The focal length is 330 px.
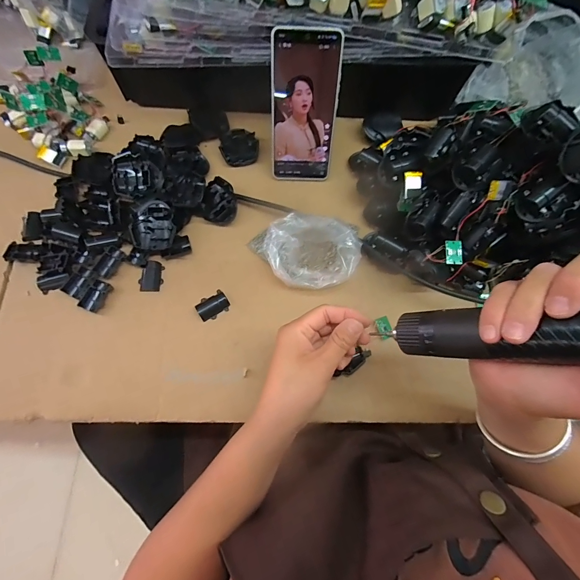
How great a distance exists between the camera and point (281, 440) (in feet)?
0.870

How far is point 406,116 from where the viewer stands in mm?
495

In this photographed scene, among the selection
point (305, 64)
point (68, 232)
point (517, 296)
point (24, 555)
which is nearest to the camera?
point (517, 296)

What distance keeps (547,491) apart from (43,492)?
4.592ft

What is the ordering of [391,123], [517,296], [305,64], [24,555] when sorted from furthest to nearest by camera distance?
[24,555] > [391,123] > [305,64] > [517,296]

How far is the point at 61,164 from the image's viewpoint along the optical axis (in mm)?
449

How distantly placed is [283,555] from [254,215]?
1.190ft

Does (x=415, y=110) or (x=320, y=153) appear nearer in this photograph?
(x=320, y=153)

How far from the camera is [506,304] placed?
19.2cm

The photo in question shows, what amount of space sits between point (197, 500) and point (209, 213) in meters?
0.319

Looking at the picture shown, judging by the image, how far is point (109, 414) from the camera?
0.356m

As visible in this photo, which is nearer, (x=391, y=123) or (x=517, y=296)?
(x=517, y=296)

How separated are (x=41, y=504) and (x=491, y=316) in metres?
1.465

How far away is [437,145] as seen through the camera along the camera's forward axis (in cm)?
36.8

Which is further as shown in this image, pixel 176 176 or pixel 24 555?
pixel 24 555

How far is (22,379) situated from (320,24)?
50.5cm

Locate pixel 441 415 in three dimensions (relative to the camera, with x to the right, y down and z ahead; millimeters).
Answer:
(167, 139, 360)

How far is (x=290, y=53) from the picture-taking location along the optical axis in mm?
359

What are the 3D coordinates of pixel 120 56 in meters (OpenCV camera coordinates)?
(-0.194, -0.267, 0.374)

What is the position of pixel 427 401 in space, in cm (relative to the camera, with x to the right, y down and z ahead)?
(15.5, 12.5, 36.7)

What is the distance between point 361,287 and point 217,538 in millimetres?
297

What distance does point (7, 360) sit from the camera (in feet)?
1.195

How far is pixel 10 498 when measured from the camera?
41.50 inches
